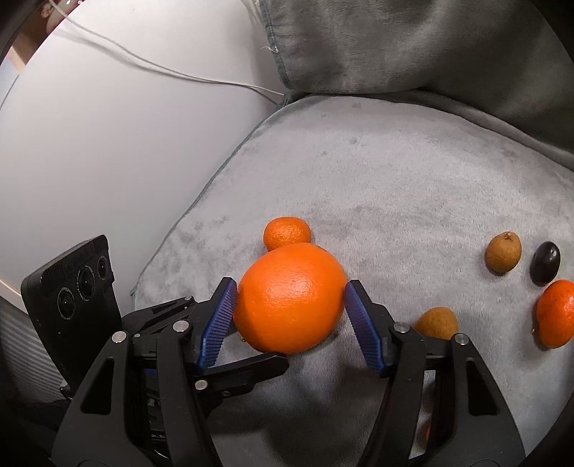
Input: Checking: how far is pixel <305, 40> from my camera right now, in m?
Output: Somewhere near 0.207 meters.
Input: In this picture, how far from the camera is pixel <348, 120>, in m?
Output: Somewhere near 0.229 meters.
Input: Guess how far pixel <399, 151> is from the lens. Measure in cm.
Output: 17.5 centimeters.
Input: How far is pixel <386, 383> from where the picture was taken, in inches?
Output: Somewhere near 3.8 inches.
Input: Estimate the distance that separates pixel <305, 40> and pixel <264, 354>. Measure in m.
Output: ~0.326 meters
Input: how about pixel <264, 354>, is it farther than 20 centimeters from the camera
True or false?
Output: False.
